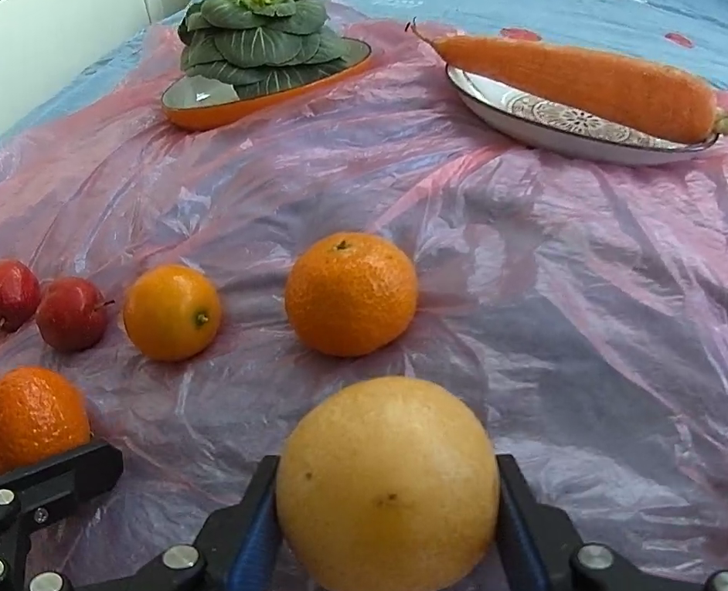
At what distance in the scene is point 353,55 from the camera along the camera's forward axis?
0.341 meters

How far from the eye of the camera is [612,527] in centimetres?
10.5

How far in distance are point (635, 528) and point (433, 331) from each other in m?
0.090

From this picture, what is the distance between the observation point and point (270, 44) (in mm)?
304

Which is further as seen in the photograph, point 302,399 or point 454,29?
point 454,29

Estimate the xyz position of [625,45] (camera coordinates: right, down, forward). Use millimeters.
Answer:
(271, -275, 401)

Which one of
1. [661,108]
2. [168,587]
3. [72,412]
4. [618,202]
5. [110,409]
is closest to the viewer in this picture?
[168,587]

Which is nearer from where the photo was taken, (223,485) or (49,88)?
(223,485)

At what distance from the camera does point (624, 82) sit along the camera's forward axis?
0.234 metres

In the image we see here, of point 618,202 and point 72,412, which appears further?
point 618,202

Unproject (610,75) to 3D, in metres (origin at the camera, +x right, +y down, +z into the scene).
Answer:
(0.145, -0.137, 0.238)

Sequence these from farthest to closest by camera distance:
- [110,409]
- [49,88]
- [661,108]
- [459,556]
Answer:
[49,88] > [661,108] > [110,409] > [459,556]

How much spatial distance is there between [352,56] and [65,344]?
11.31 inches

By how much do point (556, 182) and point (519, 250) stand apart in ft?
0.185

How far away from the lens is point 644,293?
147mm

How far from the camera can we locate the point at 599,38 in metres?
0.415

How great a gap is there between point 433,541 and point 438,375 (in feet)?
0.220

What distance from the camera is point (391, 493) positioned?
8.2 cm

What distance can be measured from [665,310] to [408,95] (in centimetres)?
21.2

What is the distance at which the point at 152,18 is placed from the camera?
1.075 m

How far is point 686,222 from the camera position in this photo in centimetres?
17.5

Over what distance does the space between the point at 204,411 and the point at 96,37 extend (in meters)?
1.222

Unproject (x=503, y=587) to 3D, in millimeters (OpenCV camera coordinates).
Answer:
(35, 74, 101)
